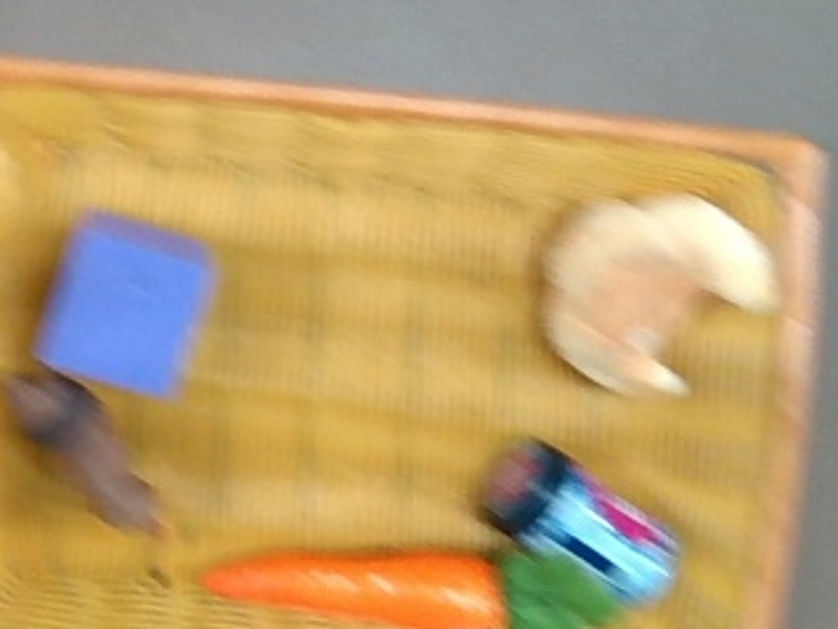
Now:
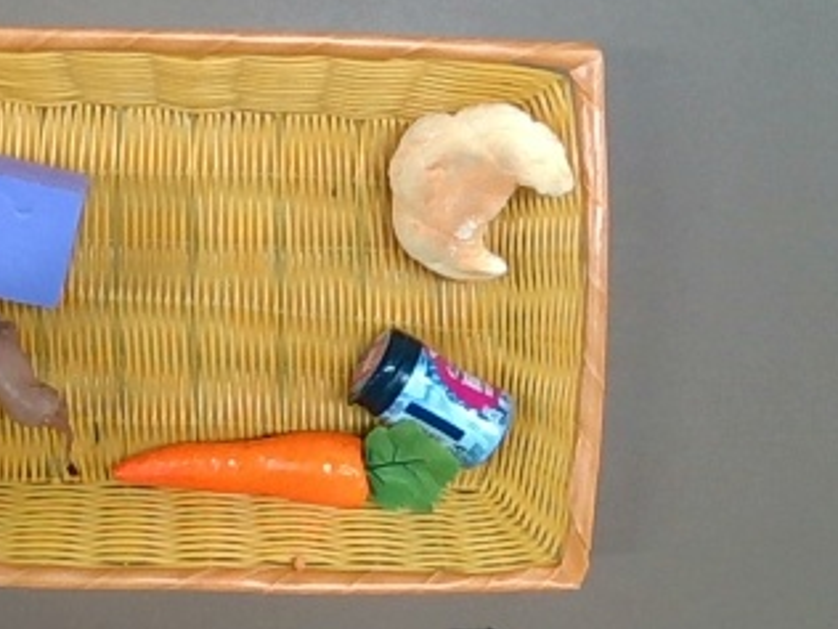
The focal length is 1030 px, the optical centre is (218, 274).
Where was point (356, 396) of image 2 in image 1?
[489, 514]
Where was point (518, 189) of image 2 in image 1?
[700, 295]
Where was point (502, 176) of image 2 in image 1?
[688, 279]
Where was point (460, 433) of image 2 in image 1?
[610, 568]
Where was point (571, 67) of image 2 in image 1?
[781, 164]
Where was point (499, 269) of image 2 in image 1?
[671, 384]
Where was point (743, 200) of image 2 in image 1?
out of view
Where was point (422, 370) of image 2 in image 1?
[570, 490]
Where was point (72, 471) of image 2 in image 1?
[159, 578]
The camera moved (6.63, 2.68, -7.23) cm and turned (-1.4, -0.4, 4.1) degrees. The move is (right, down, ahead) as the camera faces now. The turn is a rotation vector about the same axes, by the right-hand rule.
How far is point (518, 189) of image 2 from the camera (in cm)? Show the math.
In image 1: (700, 295)
Lens distortion: small
With the camera's turn undone = (700, 295) rotated by (1.4, 0.4, -4.1) degrees = (708, 235)
Disparity in x = 708 - 518 = 190 px
Pixels from centre = 708 - 218 = 490 px
Depth = (focal length · move right - pixels from centre · move ahead) / disparity = (1030 · 6.63 - 490 · (-7.23)) / 190 = (6828.9 - (-3542.7)) / 190 = 10371.6 / 190 = 54.6 cm
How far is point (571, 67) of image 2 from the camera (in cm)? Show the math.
In image 1: (781, 164)
Lens distortion: small
With the camera's turn undone = (781, 164) rotated by (1.4, 0.4, -4.1) degrees = (782, 97)
Disparity in x = 782 - 571 = 211 px
Pixels from centre = 782 - 218 = 564 px
Depth = (focal length · move right - pixels from centre · move ahead) / disparity = (1030 · 6.63 - 564 · (-7.23)) / 211 = (6828.9 - (-4077.72)) / 211 = 10906.62 / 211 = 51.7 cm
